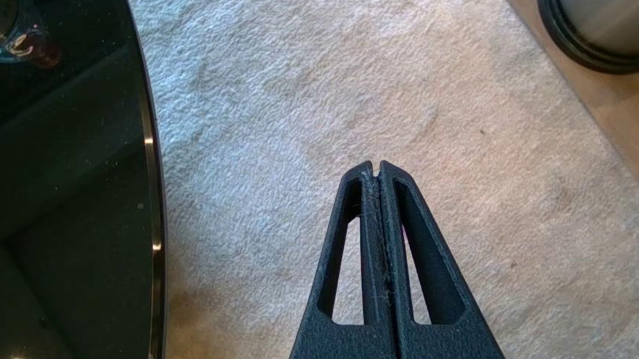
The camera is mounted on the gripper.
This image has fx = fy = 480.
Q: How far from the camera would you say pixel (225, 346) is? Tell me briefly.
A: Close to 64.7 cm.
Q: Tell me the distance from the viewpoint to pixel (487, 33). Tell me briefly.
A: 70.5 cm, roughly.
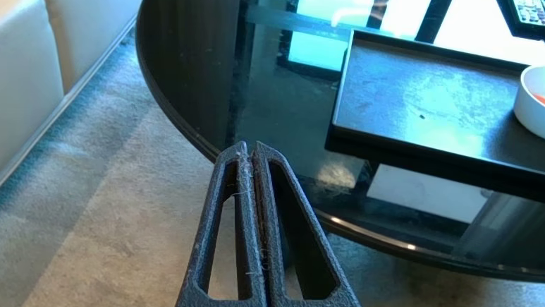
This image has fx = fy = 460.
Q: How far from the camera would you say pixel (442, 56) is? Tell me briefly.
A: Close to 75.0 cm.
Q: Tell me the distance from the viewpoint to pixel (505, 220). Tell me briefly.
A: 53.1 cm, roughly.
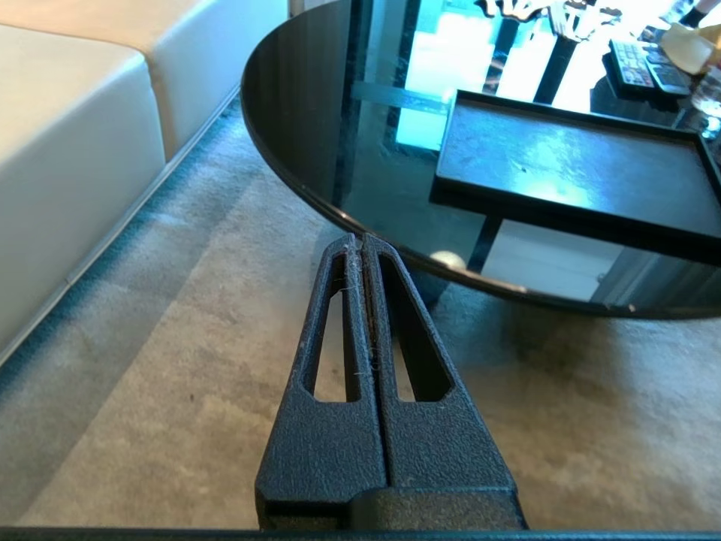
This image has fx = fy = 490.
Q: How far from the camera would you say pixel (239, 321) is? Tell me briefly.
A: Close to 99.6 cm.
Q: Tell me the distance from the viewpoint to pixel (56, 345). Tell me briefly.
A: 89.8 cm, roughly.
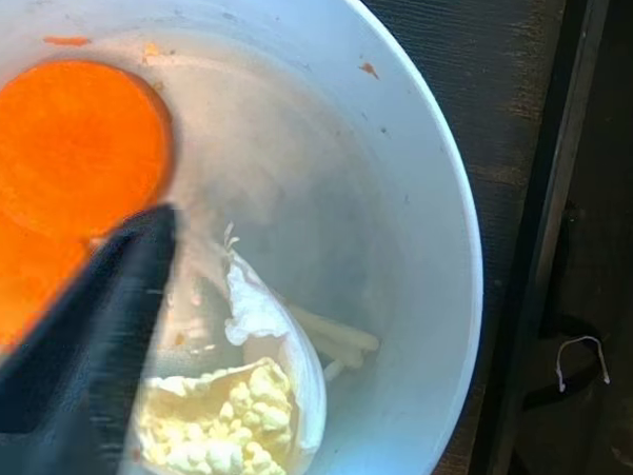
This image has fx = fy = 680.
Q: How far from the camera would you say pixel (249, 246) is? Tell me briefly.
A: Close to 15.9 cm.
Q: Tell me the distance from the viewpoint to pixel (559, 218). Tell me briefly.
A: 15.1 cm, roughly.
